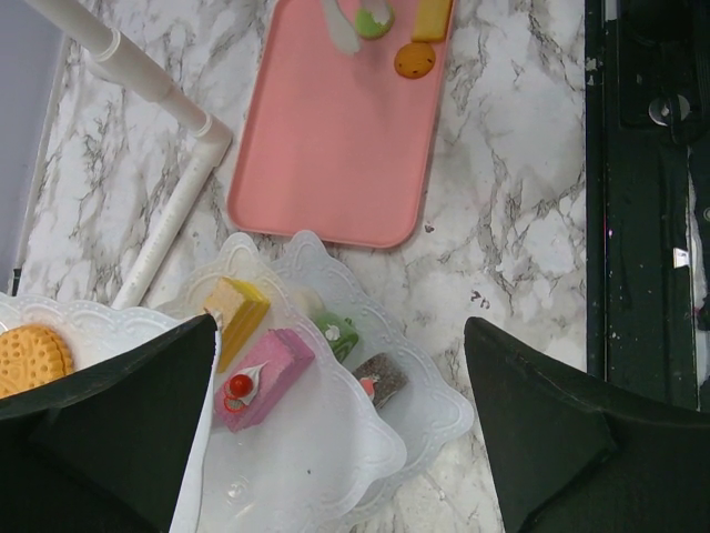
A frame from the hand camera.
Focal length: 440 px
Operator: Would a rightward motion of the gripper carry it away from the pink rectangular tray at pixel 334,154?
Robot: yes
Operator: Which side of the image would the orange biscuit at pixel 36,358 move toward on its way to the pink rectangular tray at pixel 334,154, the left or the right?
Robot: right
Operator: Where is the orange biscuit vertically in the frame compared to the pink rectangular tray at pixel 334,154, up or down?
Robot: down
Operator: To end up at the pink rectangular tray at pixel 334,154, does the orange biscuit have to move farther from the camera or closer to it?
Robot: farther
